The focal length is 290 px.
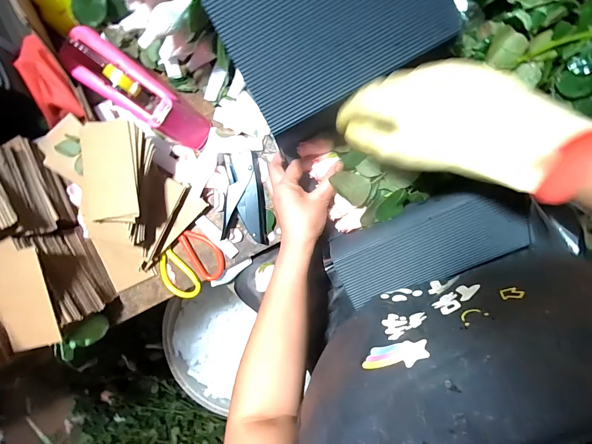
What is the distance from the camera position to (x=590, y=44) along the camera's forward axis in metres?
0.341

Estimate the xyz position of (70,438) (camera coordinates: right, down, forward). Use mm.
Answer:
(-1161, 1118, 1521)

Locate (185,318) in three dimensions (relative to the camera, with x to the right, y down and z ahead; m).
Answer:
(-0.382, 0.334, 1.016)

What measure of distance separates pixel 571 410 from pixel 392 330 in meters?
0.127

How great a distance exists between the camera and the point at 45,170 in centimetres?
48.6

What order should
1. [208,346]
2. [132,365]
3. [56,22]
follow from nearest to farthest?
[56,22] → [208,346] → [132,365]

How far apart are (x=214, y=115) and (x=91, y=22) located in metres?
0.228

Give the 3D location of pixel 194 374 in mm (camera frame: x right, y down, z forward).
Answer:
(-353, 529, 1024)

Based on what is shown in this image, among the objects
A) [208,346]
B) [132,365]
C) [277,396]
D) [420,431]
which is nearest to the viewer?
[420,431]

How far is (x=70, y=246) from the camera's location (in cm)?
49.1

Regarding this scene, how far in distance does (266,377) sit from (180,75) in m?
0.479

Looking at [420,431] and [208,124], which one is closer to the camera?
[420,431]

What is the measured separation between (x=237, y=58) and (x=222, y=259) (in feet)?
1.075

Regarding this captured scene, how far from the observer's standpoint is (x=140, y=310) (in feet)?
1.780

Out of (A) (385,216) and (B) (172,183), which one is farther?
(B) (172,183)

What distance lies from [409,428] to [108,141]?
0.537m

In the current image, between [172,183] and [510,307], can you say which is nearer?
[510,307]

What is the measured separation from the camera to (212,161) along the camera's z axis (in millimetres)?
494

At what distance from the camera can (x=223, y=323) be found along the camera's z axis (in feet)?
3.318

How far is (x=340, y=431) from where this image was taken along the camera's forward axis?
7.66 inches

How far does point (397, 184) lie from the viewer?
0.397m

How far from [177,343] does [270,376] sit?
818mm

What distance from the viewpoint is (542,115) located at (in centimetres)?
21.3
